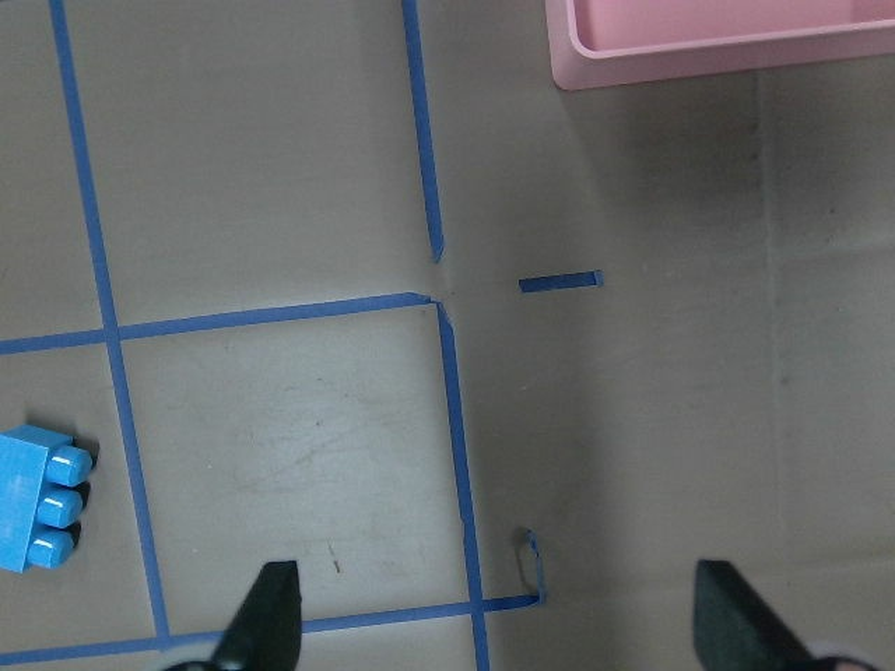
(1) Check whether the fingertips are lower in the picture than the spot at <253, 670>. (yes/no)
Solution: no
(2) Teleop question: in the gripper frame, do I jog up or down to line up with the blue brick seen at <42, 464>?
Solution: down
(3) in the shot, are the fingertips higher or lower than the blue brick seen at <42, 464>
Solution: lower
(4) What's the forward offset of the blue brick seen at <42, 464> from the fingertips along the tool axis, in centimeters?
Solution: 28.2
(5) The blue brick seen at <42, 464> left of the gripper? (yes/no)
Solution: yes
